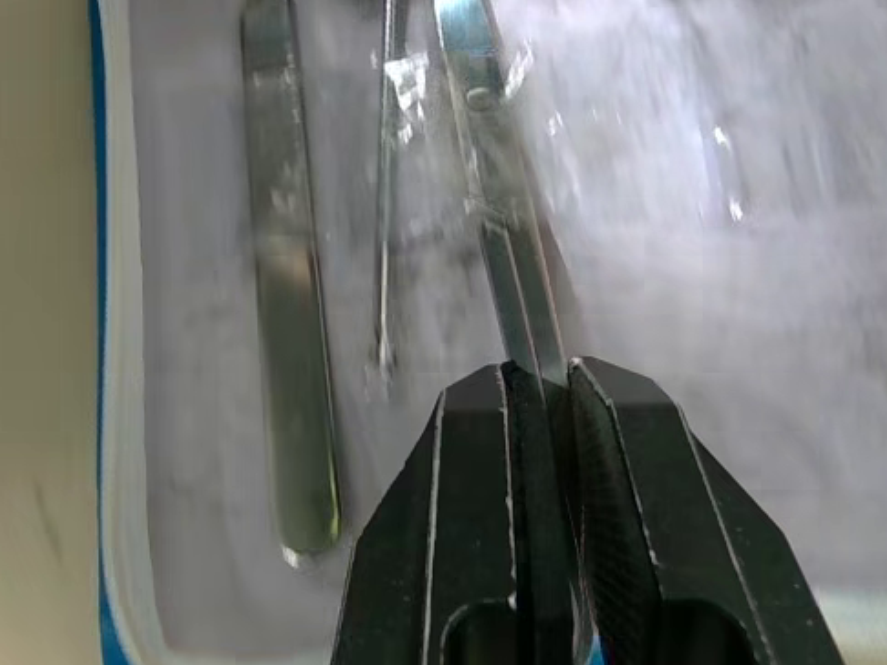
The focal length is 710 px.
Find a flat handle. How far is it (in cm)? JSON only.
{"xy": [291, 364], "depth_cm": 10.8}
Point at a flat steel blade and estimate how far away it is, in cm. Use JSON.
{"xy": [491, 234], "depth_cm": 10.9}
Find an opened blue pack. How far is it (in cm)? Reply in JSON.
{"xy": [110, 455], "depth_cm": 10.7}
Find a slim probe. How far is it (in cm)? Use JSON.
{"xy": [387, 145], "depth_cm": 11.2}
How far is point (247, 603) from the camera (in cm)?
10.4
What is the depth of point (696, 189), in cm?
11.5
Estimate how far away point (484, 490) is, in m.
0.067
